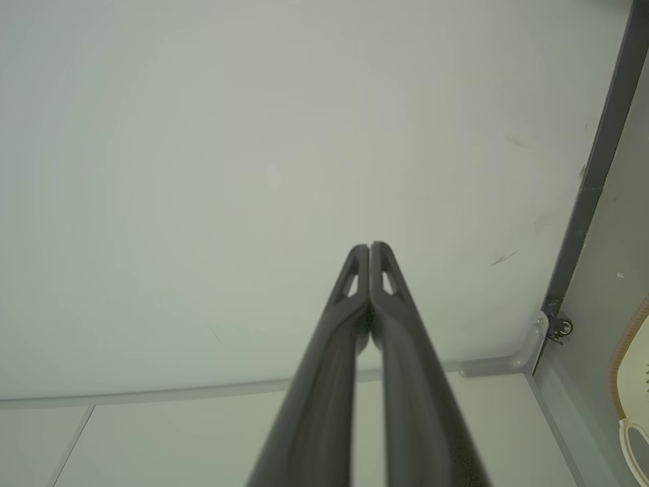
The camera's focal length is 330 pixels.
Going straight from the surface at (122, 146) to the surface at (451, 67) covers 50 cm.
Seen from the camera, the surface at (268, 323) lies at a depth of 77 cm.
Straight-line distance, the surface at (280, 264) to the surface at (203, 203): 18 cm.
The distance from the camera to the surface at (602, 65) is 45 cm.
Looking through the camera, the surface at (122, 146) is about 53 cm away.
The z-distance from the camera to the surface at (280, 264) is 67 cm.
Between the surface at (451, 67) and the surface at (203, 203), the one that lies farther from the camera is the surface at (203, 203).
